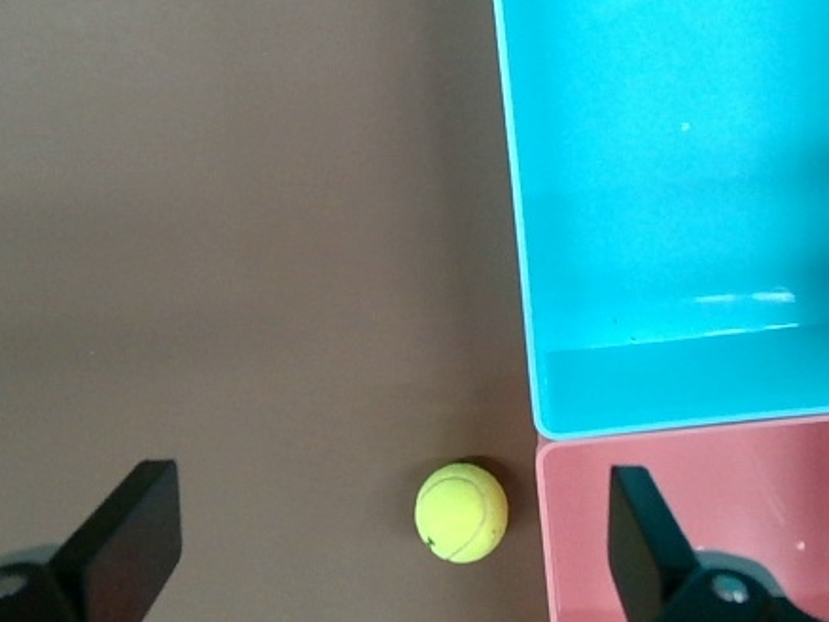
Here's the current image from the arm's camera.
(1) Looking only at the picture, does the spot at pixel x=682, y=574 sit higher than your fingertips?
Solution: No.
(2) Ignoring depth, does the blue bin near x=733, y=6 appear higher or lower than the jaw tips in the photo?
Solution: The blue bin near x=733, y=6 is higher in the photo.
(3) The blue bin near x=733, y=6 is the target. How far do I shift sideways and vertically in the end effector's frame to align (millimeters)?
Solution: You'd move 197 mm to the right and 159 mm up.
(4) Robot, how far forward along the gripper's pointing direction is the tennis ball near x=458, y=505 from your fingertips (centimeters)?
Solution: About 32.1 cm, forward only.
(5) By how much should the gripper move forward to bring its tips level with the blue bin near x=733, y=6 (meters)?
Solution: Approx. 0.324 m.
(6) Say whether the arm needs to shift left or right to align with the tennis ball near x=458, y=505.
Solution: From what I can see, right.
